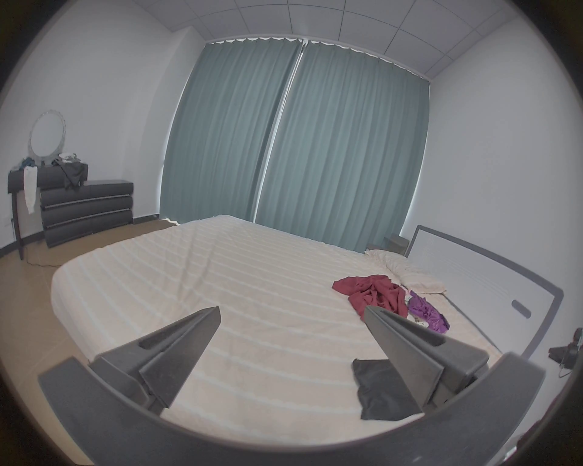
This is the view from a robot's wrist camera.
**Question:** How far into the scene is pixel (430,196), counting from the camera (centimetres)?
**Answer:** 127.7 cm

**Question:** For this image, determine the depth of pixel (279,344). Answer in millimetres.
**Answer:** 385 mm

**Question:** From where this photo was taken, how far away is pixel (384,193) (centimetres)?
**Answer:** 164.8 cm

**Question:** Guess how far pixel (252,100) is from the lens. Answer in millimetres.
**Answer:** 1509 mm

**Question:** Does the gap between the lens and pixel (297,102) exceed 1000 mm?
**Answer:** Yes

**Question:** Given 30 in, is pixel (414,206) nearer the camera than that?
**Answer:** No

